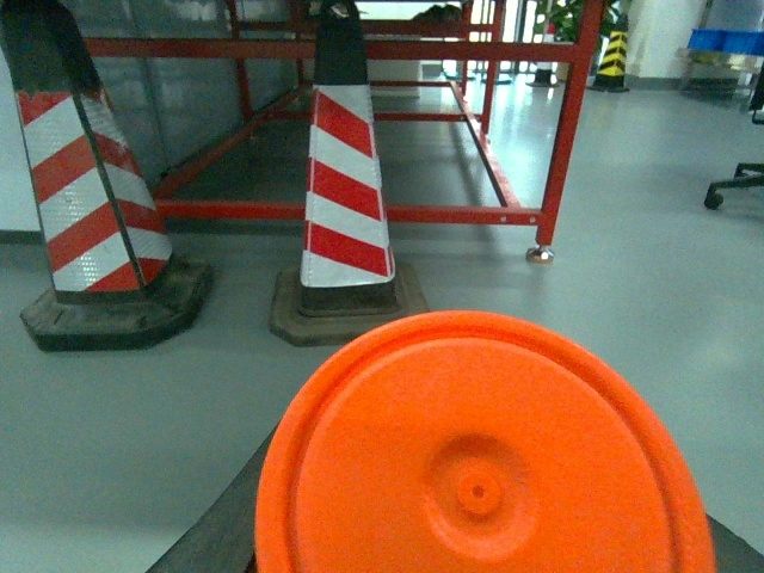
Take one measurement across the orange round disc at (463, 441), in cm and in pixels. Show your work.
True size ≈ 5.5 cm
Endpoints: (272, 441), (673, 441)
Size in pixels = 673 - 272 = 401 px
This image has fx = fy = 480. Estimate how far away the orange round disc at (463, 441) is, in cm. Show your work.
Distance = focal length × true size / size in pixels = 480 × 5.5 / 401 = 6.6 cm
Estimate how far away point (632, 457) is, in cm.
6.4
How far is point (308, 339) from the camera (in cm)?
103.6
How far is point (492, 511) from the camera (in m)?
0.069
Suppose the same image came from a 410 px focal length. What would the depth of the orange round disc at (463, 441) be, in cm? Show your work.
Distance = focal length × true size / size in pixels = 410 × 5.5 / 401 = 5.6 cm
